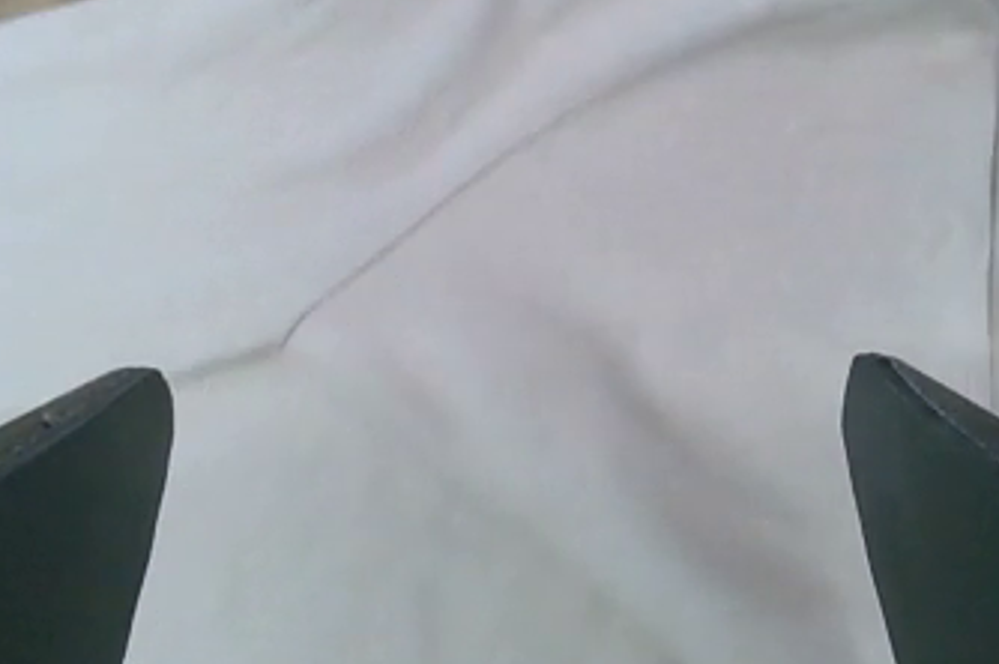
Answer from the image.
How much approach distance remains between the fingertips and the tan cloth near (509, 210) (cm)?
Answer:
13.9 centimeters.
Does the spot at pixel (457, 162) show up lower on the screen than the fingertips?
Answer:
No.
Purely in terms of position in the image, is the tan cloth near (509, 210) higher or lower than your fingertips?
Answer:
Higher.
